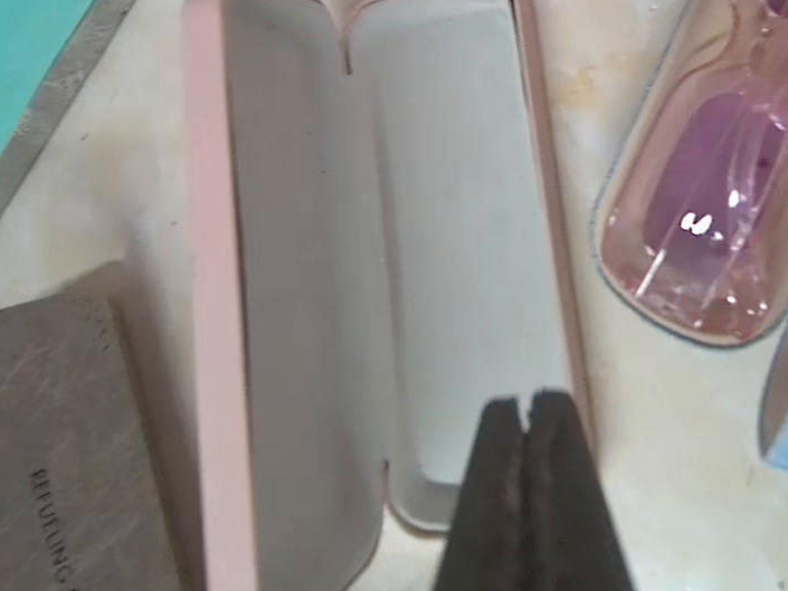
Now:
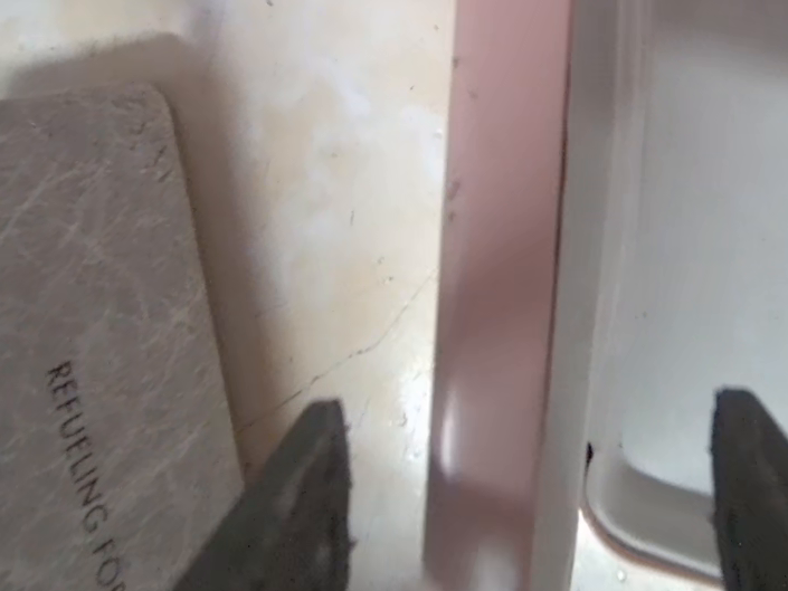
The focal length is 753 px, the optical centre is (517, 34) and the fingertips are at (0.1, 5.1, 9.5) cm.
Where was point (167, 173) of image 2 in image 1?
[108, 345]
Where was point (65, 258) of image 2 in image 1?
[40, 402]
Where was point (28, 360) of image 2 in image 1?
[17, 467]
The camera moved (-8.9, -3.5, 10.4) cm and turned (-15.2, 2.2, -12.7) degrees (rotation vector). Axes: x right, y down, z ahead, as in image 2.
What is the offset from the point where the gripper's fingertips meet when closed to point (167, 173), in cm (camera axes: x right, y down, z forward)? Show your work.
Same point in image 1: (108, 345)
Lens distortion: small, but non-square pixels can throw off triangulation
Estimated depth ~ 17.6 cm
Right of the camera ~ -8.2 cm
Down from the camera ~ 3.0 cm
From the fingertips = (right, down, depth) - fingertips = (-8.2, 3.0, 17.6) - (0.1, 5.1, 9.5) = (-8.3, -2.1, 8.1) cm
Would the fingertips close on that exact spot? no
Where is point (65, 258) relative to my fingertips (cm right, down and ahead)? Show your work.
Same point in image 1: (40, 402)
Lens distortion: small, but non-square pixels can throw off triangulation
Estimated depth ~ 15.3 cm
Right of the camera ~ -9.2 cm
Down from the camera ~ 4.3 cm
From the fingertips = (right, down, depth) - fingertips = (-9.2, 4.3, 15.3) - (0.1, 5.1, 9.5) = (-9.3, -0.8, 5.8) cm
Would the fingertips close on that exact spot? no
